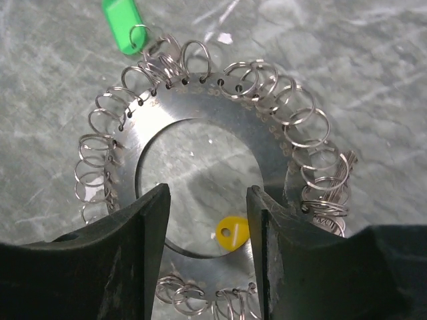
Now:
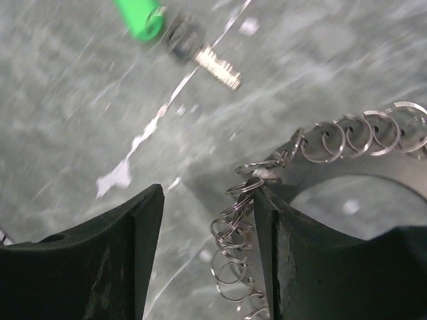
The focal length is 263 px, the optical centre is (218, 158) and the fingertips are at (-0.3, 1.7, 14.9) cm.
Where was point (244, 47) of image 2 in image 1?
[221, 55]
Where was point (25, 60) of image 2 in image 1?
[30, 74]
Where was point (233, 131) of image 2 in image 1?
[210, 135]
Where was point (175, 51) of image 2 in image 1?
[159, 64]
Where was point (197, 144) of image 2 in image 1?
[177, 149]
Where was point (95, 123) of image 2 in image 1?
[86, 130]
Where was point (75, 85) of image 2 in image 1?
[71, 95]
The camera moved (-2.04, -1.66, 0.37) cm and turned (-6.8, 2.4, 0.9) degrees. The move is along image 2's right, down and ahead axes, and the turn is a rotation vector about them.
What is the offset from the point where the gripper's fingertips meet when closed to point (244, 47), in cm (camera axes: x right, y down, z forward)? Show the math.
Match in image 1: (221, 55)
Lens distortion: small
With the camera's turn undone = (221, 55) rotated by (6.8, -2.4, -0.9) degrees = (208, 17)
Parallax in x = 208 - 244 = -36 px
Pixels from centre = 208 - 218 = -10 px
Depth = (focal length · move right - pixels from centre · move ahead) / parallax = (263 · (-2.04) - (-10) · 0.37) / (-36) = (-536.52 - (-3.7)) / (-36) = -532.82 / (-36) = 14.8 cm
Right of the camera = (x - centre x) · depth / focal length = (244 - 218) · 14.8 / 263 = 1.5 cm
Down from the camera = (y - centre y) · depth / focal length = (47 - 158) · 14.8 / 263 = -6.2 cm
From the fingertips = (right, down, depth) - fingertips = (1.5, -6.2, 14.8) - (-0.3, 1.7, 14.9) = (1.8, -7.9, -0.1) cm
Between the fingers? no
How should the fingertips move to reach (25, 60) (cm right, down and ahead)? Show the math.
Match in image 1: (30, 74)
Lens distortion: small, but the point shifts too little to triangulate reliably
Depth by eye ≈ 18.4 cm
Right of the camera ≈ -13.7 cm
Down from the camera ≈ -6.9 cm
From the fingertips = (right, down, depth) - fingertips = (-13.7, -6.9, 18.4) - (-0.3, 1.7, 14.9) = (-13.4, -8.6, 3.5) cm
Between the fingers? no
